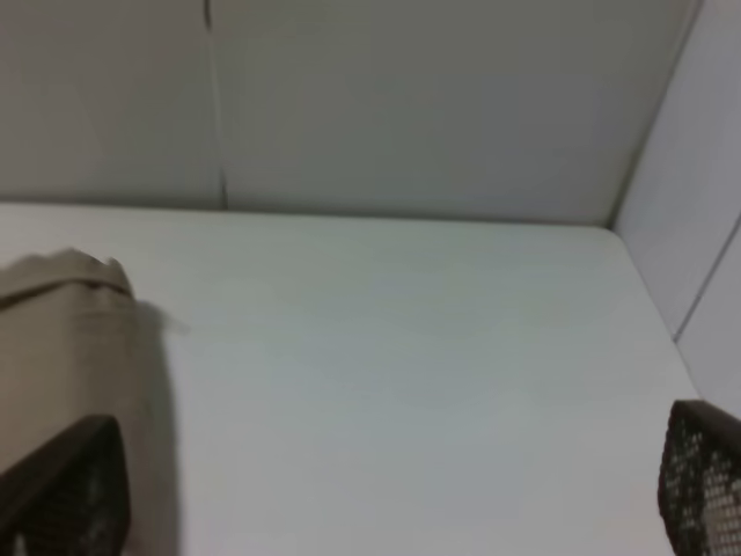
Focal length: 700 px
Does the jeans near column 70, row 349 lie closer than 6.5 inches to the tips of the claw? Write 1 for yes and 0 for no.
0

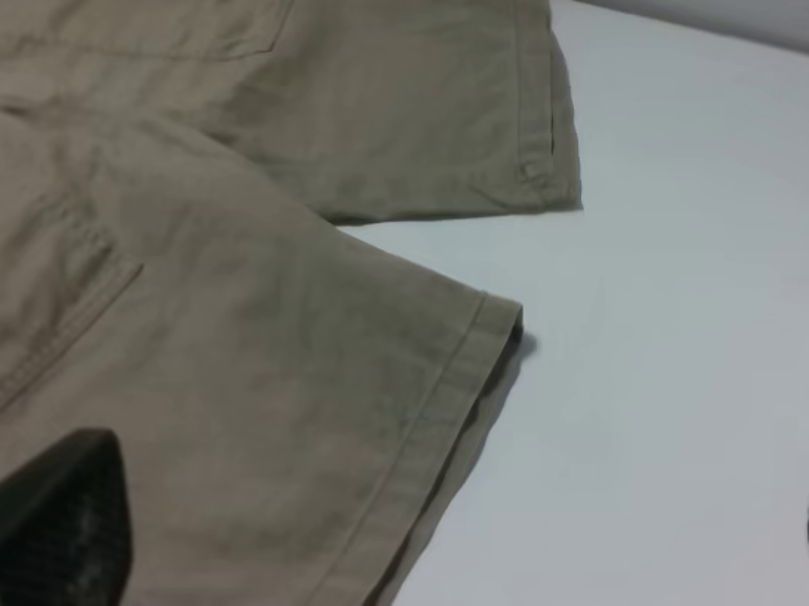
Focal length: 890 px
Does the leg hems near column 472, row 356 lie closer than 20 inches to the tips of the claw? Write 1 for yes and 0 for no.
1

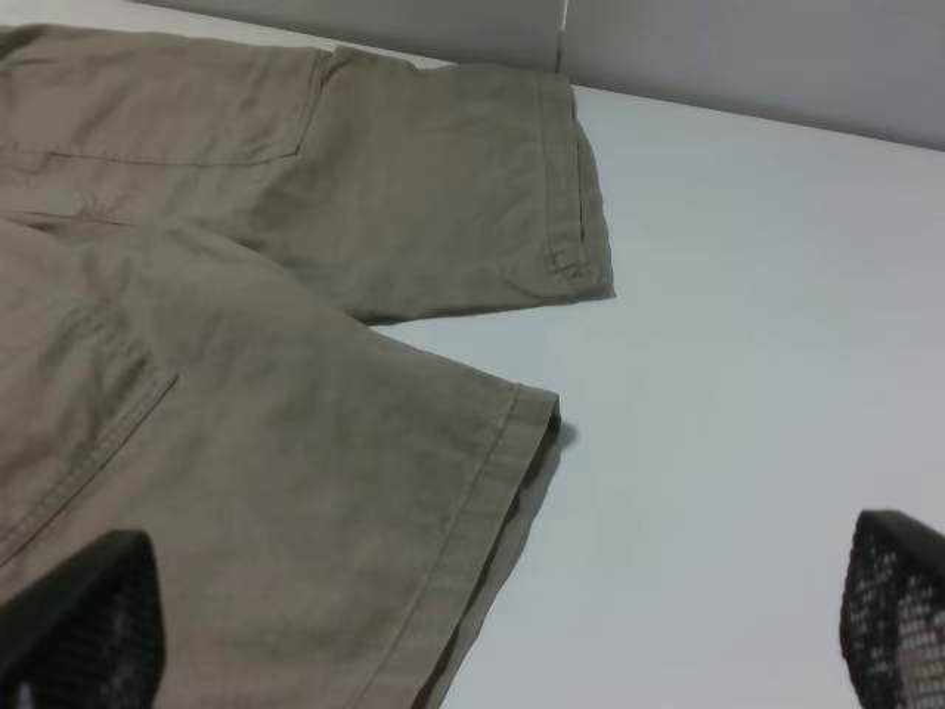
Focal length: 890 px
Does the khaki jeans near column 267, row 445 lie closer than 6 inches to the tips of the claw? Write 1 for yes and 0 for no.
0

